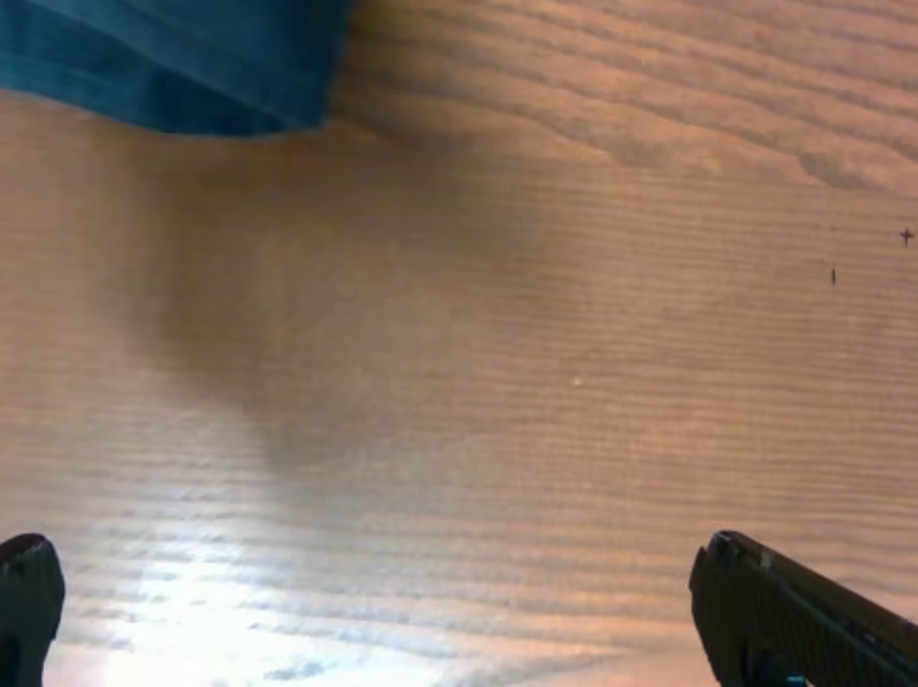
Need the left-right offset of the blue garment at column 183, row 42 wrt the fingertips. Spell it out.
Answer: Six centimetres left
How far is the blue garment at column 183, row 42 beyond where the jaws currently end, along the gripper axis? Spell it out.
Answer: Fifteen centimetres
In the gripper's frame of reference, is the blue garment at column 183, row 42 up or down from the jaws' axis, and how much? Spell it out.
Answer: Six centimetres up
